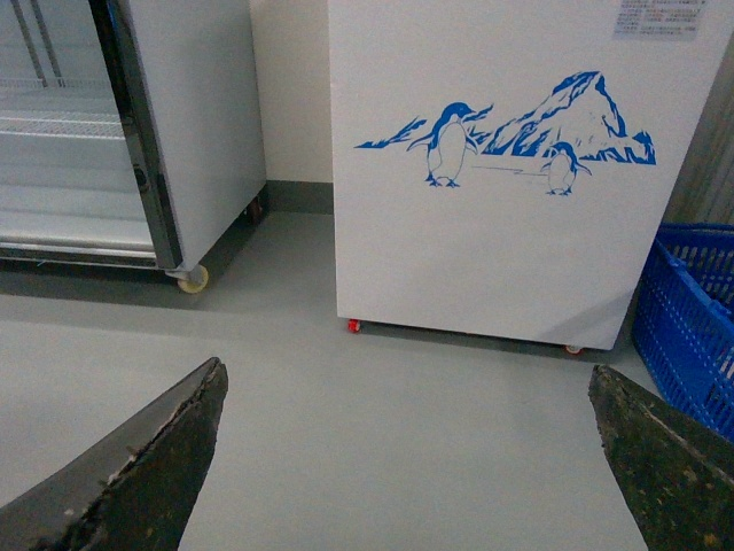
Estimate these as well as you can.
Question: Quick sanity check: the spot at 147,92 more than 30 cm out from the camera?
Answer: Yep

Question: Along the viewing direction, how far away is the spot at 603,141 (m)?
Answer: 0.619 m

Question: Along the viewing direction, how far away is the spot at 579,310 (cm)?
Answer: 76.8 cm

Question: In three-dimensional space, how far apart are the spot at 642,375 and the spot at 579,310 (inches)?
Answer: 7.6 in

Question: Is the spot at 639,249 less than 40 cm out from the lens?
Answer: Nope

